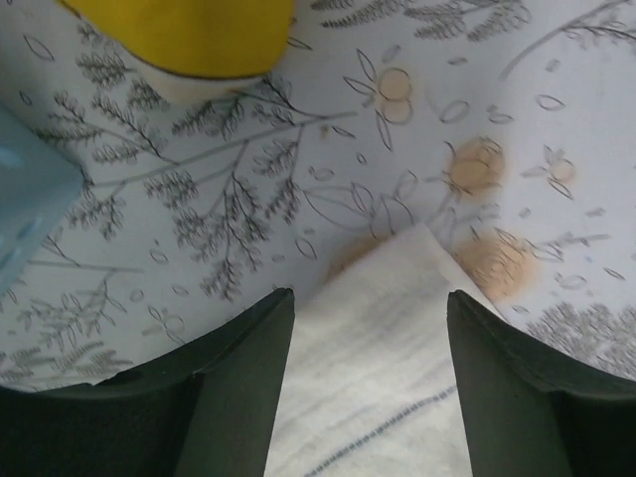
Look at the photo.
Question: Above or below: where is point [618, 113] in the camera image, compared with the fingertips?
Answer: above

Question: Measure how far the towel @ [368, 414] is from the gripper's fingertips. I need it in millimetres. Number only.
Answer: 67

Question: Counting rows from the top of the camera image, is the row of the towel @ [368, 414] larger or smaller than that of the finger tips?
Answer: larger

